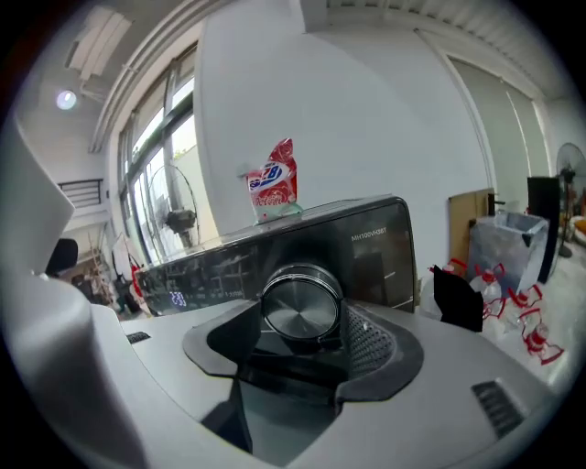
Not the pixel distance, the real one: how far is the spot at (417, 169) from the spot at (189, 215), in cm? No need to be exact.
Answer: About 161 cm.
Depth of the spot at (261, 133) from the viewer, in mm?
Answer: Roughly 800 mm from the viewpoint.
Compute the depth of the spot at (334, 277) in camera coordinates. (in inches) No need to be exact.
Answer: Around 4 in.
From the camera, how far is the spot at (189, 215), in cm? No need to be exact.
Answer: Around 88 cm.
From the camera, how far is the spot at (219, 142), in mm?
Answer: 866 mm or so.
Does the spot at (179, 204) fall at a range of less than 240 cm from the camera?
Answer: yes
